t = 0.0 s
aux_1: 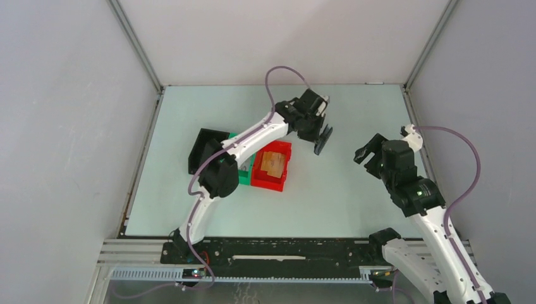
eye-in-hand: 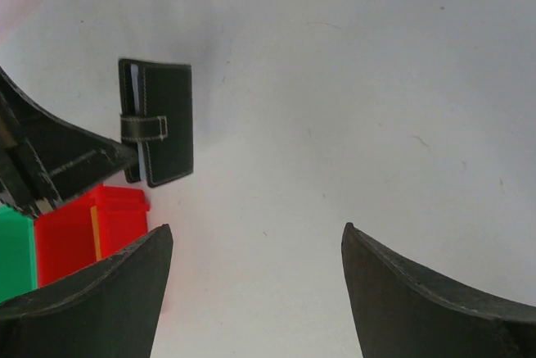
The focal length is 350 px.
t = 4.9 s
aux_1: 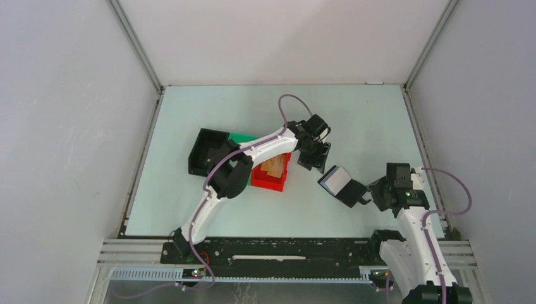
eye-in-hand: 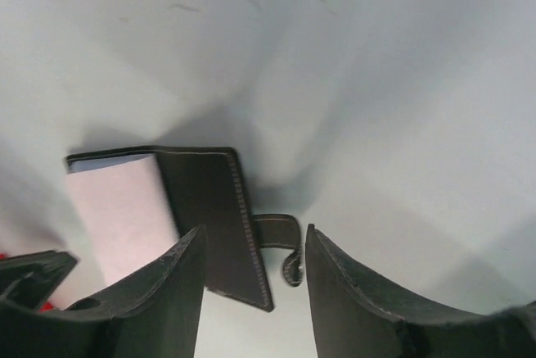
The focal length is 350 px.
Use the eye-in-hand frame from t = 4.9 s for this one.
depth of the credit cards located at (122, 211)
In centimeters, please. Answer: It's about 23.5 centimetres away.
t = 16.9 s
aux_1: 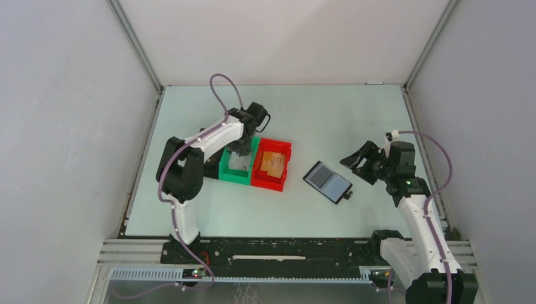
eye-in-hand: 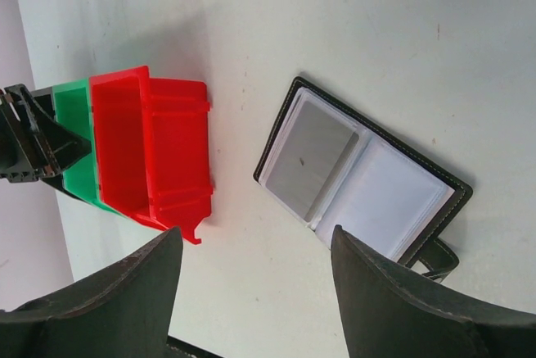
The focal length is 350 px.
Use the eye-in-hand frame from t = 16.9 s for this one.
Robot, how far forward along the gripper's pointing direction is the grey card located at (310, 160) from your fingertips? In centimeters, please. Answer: 12.3 centimetres.
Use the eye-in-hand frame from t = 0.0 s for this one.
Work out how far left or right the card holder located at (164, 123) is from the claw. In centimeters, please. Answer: Probably 8.2 centimetres to the left.
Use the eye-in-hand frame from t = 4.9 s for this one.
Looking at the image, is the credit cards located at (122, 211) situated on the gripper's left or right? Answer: Pretty sure it's left.
